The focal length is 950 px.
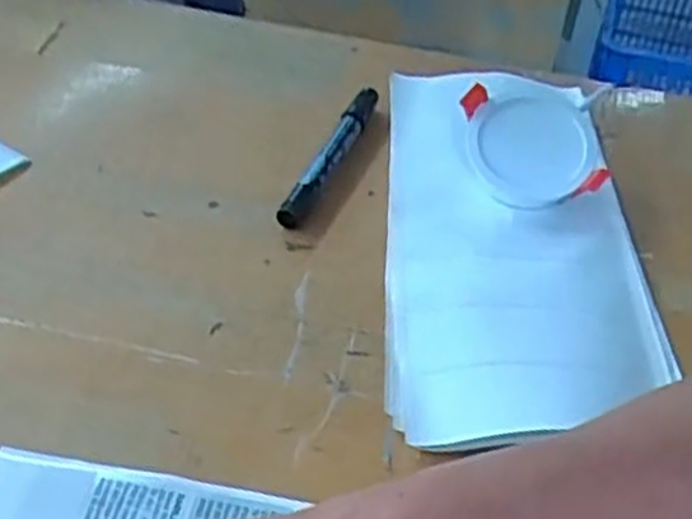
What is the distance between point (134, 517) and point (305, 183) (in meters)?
0.23

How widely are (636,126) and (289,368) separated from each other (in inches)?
12.24

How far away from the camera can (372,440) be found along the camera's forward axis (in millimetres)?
417

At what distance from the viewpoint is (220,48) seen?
680 mm

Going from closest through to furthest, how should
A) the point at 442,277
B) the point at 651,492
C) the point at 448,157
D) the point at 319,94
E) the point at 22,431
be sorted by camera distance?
1. the point at 651,492
2. the point at 22,431
3. the point at 442,277
4. the point at 448,157
5. the point at 319,94

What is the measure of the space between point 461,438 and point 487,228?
152 millimetres

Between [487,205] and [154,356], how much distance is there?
0.21 m

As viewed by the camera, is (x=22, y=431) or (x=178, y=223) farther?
(x=178, y=223)

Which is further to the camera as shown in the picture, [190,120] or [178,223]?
[190,120]

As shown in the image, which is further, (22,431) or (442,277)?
(442,277)

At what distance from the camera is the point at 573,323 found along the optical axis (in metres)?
0.46

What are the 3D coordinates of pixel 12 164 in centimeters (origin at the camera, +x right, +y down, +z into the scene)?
(-19.0, -5.4, 54.2)

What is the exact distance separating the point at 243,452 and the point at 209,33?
38.0 cm

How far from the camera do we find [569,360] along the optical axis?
1.450ft

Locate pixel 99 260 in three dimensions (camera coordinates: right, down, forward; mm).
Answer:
(-128, 0, 492)

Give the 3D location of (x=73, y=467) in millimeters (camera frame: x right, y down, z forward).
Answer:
(-114, 87, 392)

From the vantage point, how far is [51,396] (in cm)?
42.2

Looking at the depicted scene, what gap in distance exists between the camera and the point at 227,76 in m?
0.65

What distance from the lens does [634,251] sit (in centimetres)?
52.0

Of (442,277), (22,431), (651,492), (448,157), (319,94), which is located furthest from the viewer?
(319,94)

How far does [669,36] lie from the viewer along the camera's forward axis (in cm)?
229.7

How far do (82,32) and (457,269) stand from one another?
0.34 meters

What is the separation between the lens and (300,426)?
417 millimetres
